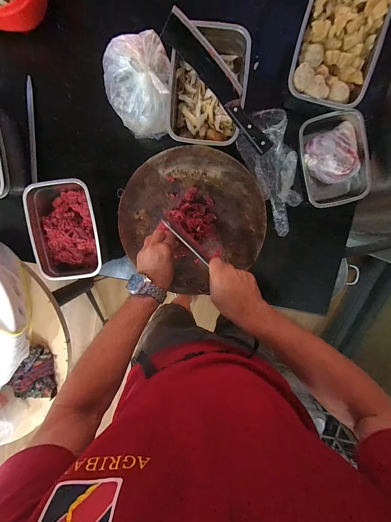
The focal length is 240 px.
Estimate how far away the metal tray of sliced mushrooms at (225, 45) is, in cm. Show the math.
Edges: (213, 21), (204, 145)
True size ≈ 25.8 cm
Size in pixels = √((213 - 204)² + (145 - 21)²) = 124 px
Depth = focal length × true size / size in pixels = 240 × 25.8 / 124 = 49.9 cm
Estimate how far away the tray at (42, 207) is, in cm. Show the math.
Edges: (52, 180), (71, 280)
True size ≈ 23.9 cm
Size in pixels = √((71 - 52)² + (280 - 180)²) = 102 px
Depth = focal length × true size / size in pixels = 240 × 23.9 / 102 = 56.2 cm
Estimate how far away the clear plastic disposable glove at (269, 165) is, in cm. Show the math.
Edges: (255, 112), (288, 233)
True size ≈ 28.7 cm
Size in pixels = √((288 - 255)² + (233 - 112)²) = 125 px
Depth = focal length × true size / size in pixels = 240 × 28.7 / 125 = 55.1 cm
